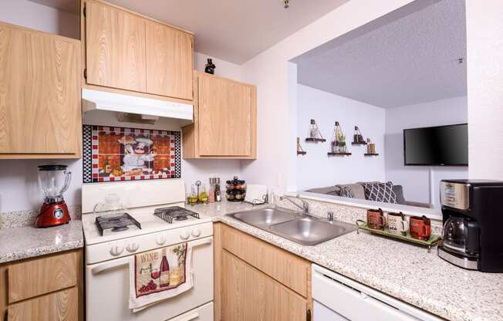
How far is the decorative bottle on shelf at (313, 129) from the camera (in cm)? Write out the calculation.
Edge pixels: (314, 119), (313, 137)
True span ≈ 29.0 cm
Span in pixels = √((314 − 313)² + (137 − 119)²) = 18 px
Focal length ≈ 230 px
Distance from the camera = focal length × true span / span in pixels = 230 × 29.0 / 18 = 370.6 cm
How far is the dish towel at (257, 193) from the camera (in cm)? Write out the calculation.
Edge pixels: (245, 194), (267, 194)
True span ≈ 21.2 cm
Span in pixels = 267 − 245 = 22 px
Distance from the camera = focal length × true span / span in pixels = 230 × 21.2 / 22 = 221.6 cm
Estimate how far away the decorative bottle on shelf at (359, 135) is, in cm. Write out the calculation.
Edge pixels: (357, 125), (357, 144)
True span ≈ 34.9 cm
Span in pixels = 144 − 125 = 19 px
Distance from the camera = focal length × true span / span in pixels = 230 × 34.9 / 19 = 422.5 cm
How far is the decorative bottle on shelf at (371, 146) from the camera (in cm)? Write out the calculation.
Edge pixels: (370, 138), (369, 155)
True span ≈ 33.9 cm
Span in pixels = √((370 − 369)² + (155 − 138)²) = 17 px
Distance from the camera = focal length × true span / span in pixels = 230 × 33.9 / 17 = 458.6 cm
